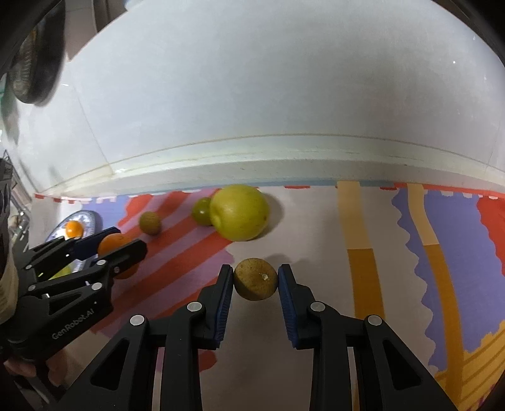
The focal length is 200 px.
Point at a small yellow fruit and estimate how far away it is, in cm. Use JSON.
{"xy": [255, 279], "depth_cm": 10.9}
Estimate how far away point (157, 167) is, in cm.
21.4
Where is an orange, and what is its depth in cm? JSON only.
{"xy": [116, 240], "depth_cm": 13.3}
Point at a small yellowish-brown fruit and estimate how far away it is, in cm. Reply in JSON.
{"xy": [200, 211], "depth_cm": 18.1}
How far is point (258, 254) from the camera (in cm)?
16.1
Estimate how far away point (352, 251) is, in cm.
14.8
